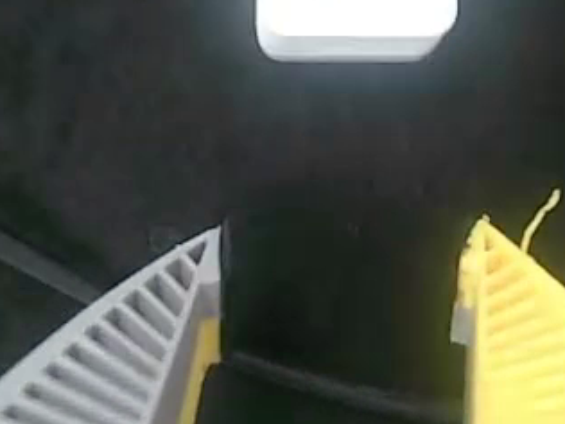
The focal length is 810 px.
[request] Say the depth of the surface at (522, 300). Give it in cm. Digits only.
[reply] 10.9
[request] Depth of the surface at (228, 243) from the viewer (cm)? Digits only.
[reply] 13.7
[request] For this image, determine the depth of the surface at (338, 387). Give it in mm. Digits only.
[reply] 141
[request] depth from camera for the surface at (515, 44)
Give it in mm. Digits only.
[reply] 144
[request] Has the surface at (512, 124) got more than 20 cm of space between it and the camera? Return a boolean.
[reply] false
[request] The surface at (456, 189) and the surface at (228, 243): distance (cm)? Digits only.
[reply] 4.1
